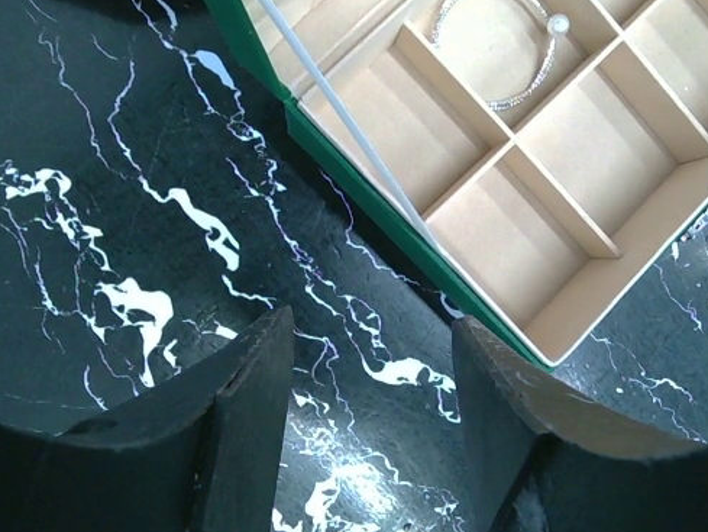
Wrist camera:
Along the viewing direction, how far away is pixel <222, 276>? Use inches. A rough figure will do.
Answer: 12 inches.
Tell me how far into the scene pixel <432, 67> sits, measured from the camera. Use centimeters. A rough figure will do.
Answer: 28 centimeters.
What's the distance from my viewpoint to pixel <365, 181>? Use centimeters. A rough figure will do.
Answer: 25 centimeters.
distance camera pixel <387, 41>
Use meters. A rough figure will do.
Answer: 0.28 meters.
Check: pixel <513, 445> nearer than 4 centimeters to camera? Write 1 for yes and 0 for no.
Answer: 0
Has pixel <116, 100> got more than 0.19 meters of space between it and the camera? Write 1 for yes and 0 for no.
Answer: 1
